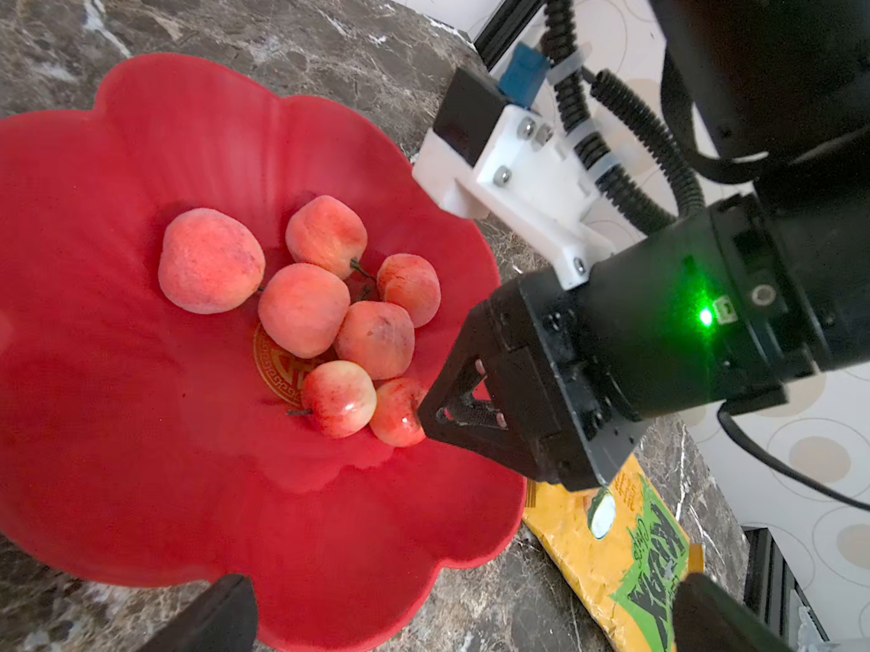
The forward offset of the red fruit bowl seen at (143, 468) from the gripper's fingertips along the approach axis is 0.054 m.
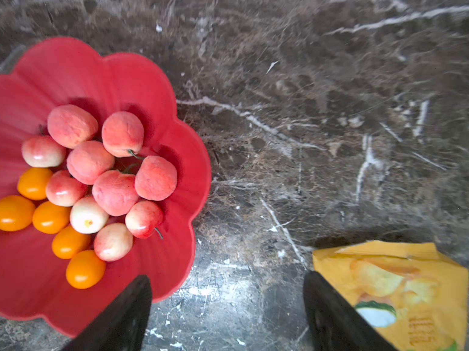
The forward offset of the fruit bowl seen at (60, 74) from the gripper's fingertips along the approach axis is 0.157 m.
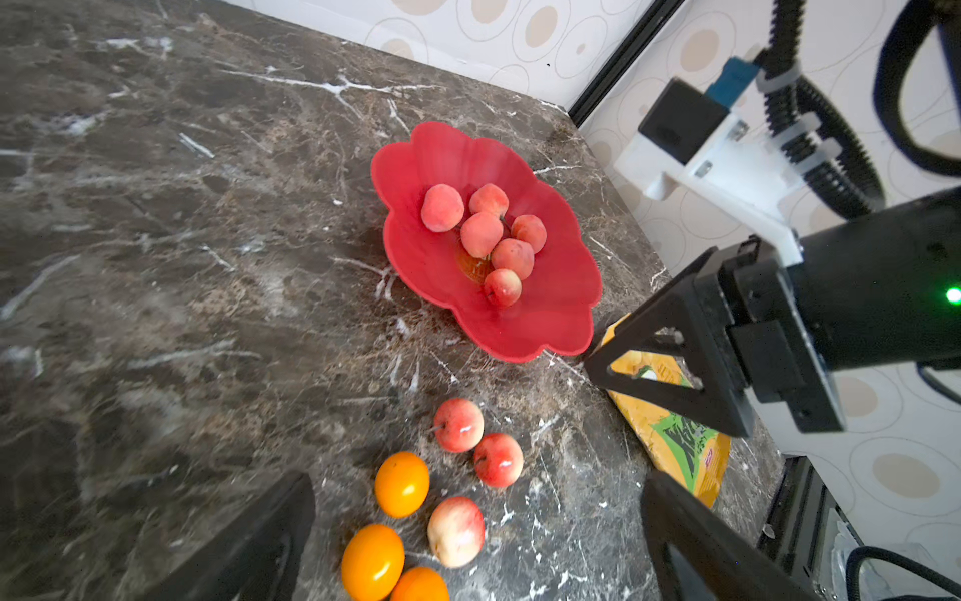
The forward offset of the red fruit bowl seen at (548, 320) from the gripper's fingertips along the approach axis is 0.234 m.
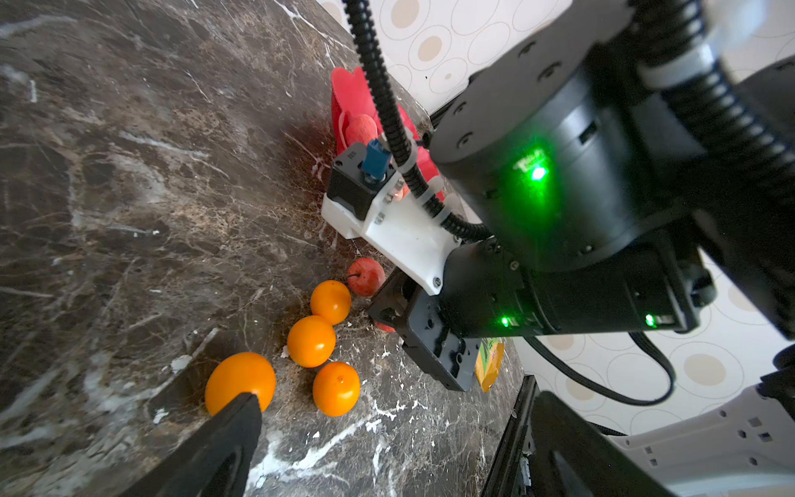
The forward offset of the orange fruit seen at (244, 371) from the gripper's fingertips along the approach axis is 0.040 m.
